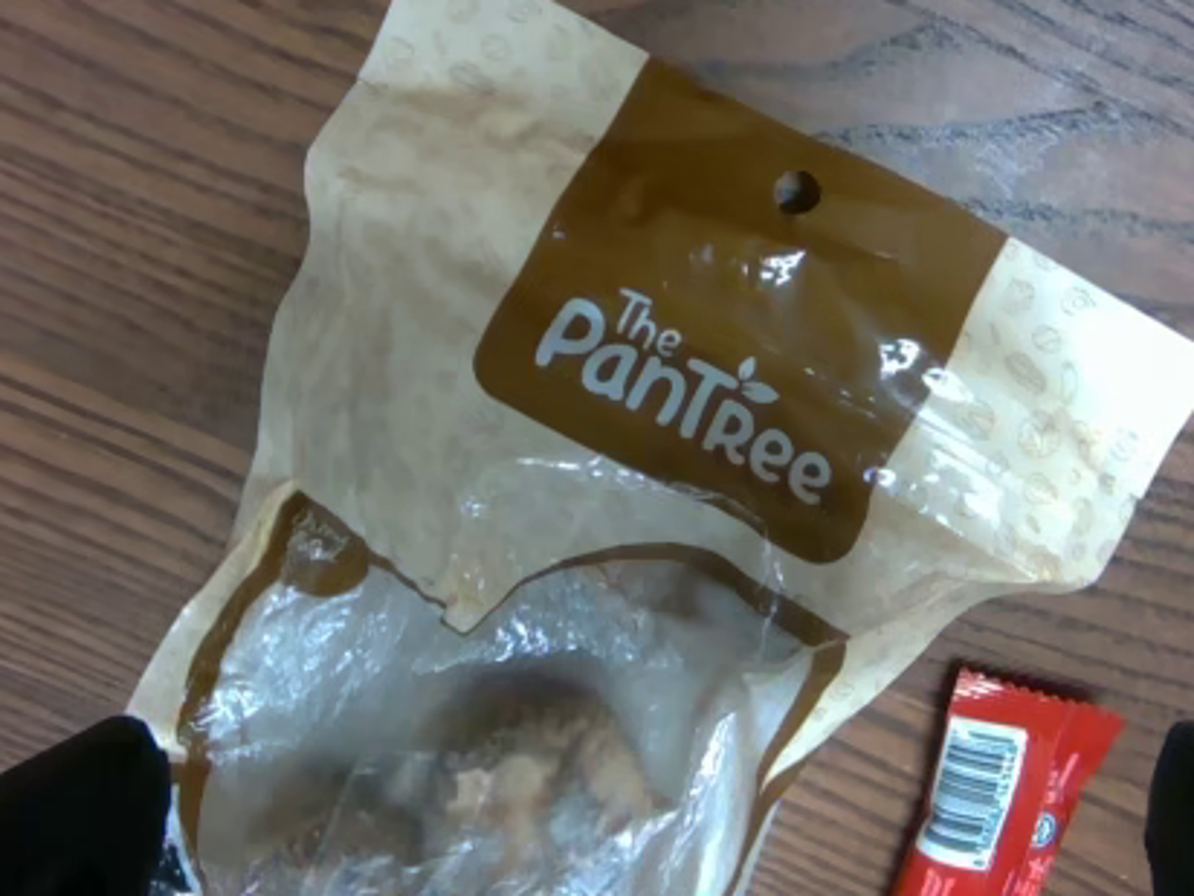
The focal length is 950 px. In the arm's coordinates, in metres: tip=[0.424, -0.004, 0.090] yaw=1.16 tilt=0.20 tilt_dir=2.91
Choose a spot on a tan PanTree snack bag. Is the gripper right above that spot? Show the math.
Tan PanTree snack bag: pixel (705, 413)
Spot straight below the gripper: (654, 538)
Error right in the picture ≈ 0.008 m
Error up in the picture ≈ 0.021 m
Picture right, in the arm's axes = (cos(yaw), sin(yaw)) = (cos(1.16), sin(1.16)) = (0.399, 0.917)
Picture up, in the arm's axes = (-sin(yaw), cos(yaw)) = (-0.917, 0.399)
Move = error right × picture right + error up × picture up = 0.008 × (0.399, 0.917) + 0.021 × (-0.917, 0.399) = (-0.016, 0.016) m
Goal = tip + move = (0.424, -0.004) + (-0.016, 0.016) = (0.408, 0.012) m
Length of the move = √((-0.016)² + 0.016²) = 0.023 m
Lined up (within 0.02 m)? 0.023 ≥ 0.02, so no
